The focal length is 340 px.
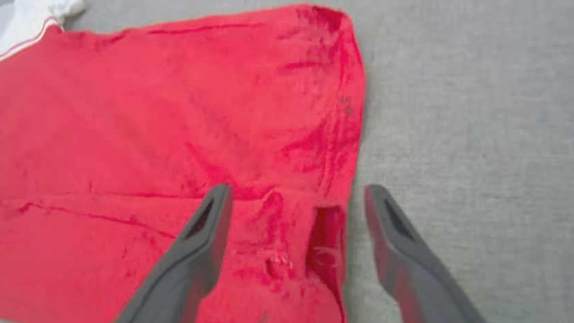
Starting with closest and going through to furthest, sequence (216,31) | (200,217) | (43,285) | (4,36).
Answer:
1. (200,217)
2. (43,285)
3. (216,31)
4. (4,36)

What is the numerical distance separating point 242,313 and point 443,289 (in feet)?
0.394

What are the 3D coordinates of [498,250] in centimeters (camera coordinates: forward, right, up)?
(15.3, 9.9, -4.2)

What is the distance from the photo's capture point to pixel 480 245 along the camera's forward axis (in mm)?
156

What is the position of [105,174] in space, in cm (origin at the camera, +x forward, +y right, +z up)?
(22.4, -12.1, -0.9)

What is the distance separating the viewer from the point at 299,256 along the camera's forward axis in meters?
0.160

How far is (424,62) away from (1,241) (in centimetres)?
29.9

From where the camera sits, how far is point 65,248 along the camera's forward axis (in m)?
0.203

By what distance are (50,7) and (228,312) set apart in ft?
1.172

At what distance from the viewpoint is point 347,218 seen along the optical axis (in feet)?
0.574

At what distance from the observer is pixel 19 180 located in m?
0.243

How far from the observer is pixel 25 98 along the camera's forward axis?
0.286 metres

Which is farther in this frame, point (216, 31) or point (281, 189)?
point (216, 31)

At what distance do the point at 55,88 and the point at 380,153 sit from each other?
264 mm

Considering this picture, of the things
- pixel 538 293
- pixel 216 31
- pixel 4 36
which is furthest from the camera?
pixel 4 36

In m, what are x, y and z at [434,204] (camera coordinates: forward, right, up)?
(0.168, 0.075, -0.022)

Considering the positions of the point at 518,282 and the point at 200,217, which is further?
the point at 518,282

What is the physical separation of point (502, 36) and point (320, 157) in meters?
0.139

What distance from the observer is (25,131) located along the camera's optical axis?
0.874 ft

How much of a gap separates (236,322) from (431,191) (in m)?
0.119

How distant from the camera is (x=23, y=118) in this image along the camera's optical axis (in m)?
0.274

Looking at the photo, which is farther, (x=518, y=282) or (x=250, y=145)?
(x=250, y=145)

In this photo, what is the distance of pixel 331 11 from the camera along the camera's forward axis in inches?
8.72
